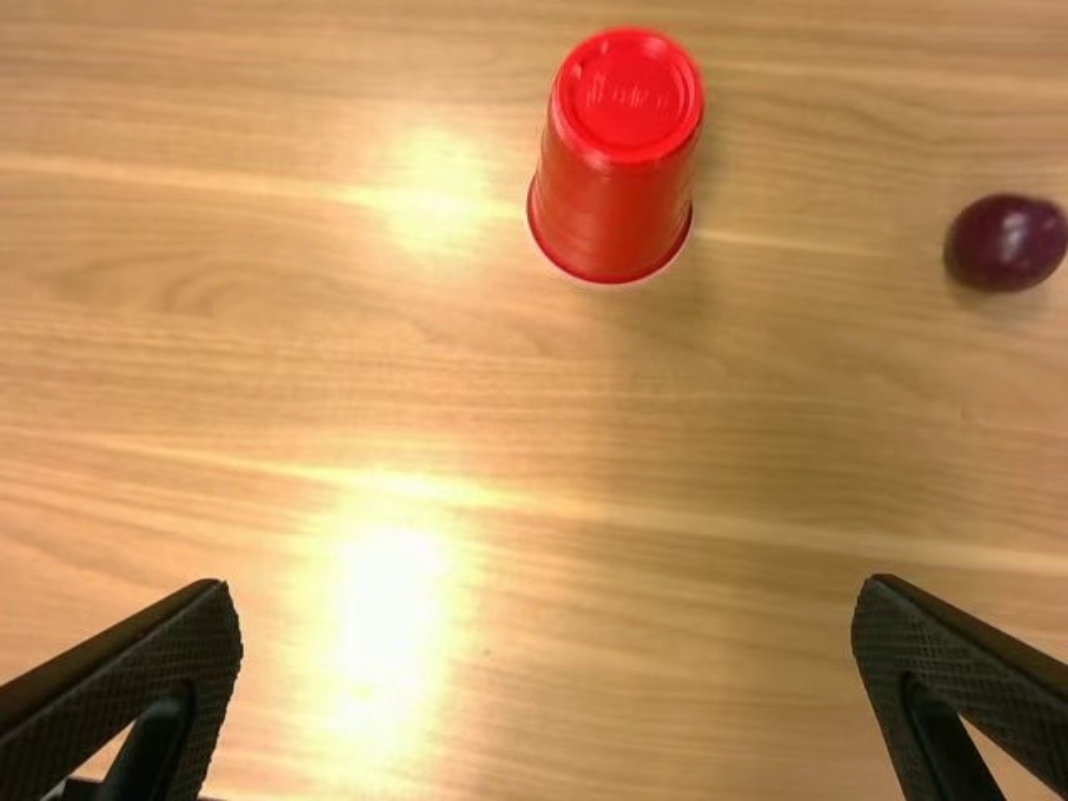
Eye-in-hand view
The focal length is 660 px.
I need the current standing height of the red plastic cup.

4.4 inches.

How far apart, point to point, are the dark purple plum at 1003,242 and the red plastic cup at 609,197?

8.2 inches.

